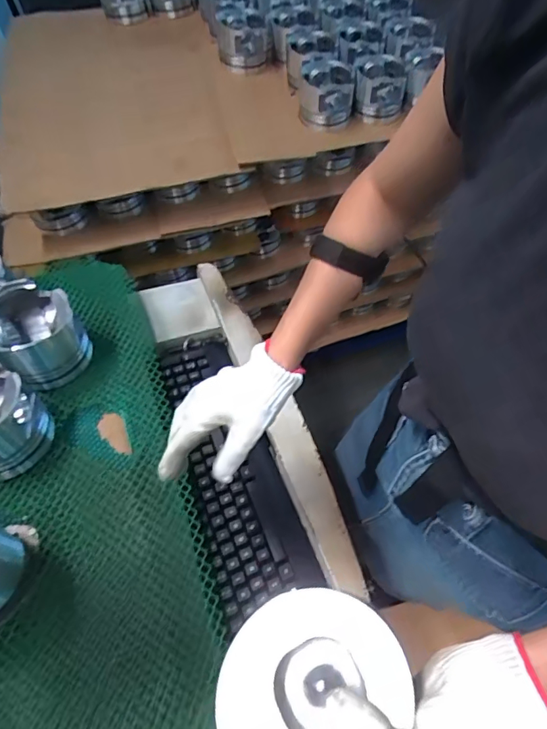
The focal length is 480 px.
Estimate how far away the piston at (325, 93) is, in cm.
103.3
